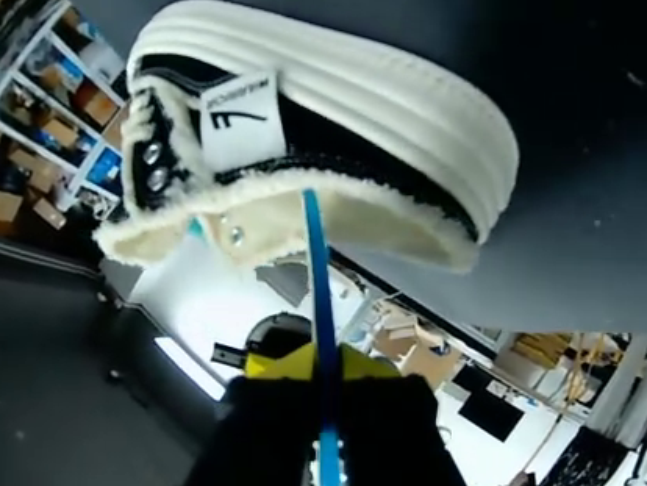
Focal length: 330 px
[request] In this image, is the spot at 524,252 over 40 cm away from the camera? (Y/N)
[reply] N
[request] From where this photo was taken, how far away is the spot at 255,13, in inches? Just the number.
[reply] 4.7
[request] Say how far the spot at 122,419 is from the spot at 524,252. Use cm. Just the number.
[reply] 407.9
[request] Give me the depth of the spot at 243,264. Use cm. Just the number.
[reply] 18.4
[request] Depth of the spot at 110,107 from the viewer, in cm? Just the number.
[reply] 220.3
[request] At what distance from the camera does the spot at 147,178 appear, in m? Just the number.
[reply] 0.126
